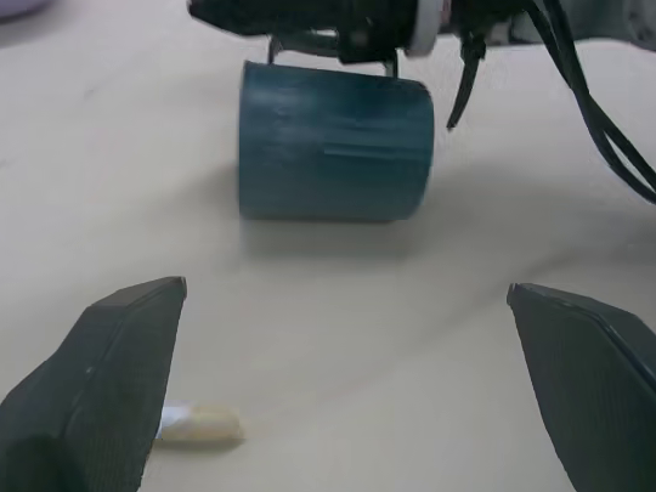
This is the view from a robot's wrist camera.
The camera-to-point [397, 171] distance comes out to 24 centimeters.
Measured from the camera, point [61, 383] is 6 centimeters away.
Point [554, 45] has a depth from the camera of 23 centimeters.
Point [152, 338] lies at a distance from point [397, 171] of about 18 centimeters.
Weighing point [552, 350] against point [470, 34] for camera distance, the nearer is point [552, 350].
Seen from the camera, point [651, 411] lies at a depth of 6 centimeters.
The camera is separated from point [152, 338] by 8 centimeters.
